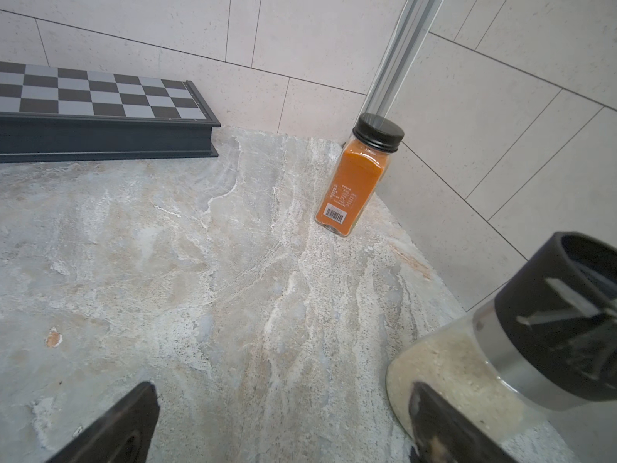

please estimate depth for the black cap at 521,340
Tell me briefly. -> Depth: 121 mm.
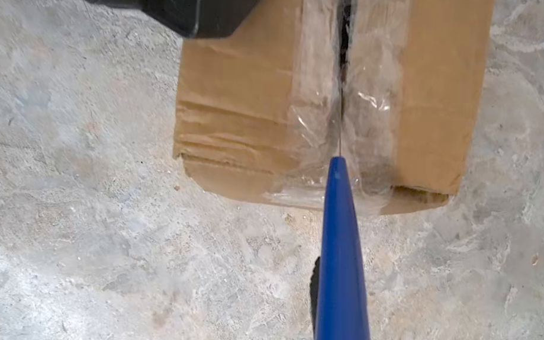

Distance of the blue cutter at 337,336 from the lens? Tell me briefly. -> Roughly 83 mm from the viewpoint.
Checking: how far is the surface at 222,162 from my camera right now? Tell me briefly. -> Maybe 169 mm.
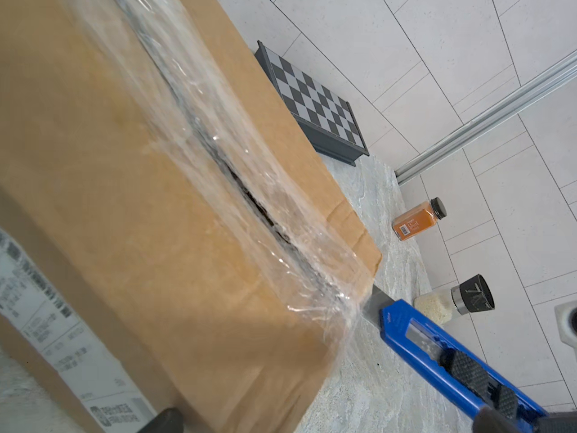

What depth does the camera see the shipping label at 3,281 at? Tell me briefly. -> 112 mm, roughly.
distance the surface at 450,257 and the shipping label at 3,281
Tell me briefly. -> I get 787 mm.
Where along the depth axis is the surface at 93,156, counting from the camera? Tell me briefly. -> The camera is 100 mm from the surface at 93,156.
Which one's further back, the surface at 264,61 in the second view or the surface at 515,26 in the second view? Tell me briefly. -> It's the surface at 515,26 in the second view.
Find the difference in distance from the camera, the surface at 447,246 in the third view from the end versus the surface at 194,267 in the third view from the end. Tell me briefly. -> I'd say 169 mm.
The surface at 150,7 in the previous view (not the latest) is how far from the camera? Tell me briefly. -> Its depth is about 149 mm.
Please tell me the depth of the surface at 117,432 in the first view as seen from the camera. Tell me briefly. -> It's 59 mm away.
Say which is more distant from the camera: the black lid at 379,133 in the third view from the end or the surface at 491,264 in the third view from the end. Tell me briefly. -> Looks like the surface at 491,264 in the third view from the end.
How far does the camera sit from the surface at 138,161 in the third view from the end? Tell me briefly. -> It's roughly 271 mm from the lens.
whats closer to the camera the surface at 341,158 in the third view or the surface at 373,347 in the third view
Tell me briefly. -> It looks like the surface at 373,347 in the third view is nearer.
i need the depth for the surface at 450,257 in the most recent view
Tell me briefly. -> 710 mm.
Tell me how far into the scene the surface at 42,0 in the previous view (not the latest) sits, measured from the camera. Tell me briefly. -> Maybe 325 mm.
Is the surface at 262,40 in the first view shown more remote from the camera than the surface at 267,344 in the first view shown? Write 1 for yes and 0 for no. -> 1
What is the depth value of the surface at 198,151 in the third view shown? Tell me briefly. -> Roughly 121 mm from the viewpoint.
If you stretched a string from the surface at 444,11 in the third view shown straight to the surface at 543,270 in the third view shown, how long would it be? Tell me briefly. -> approx 509 mm
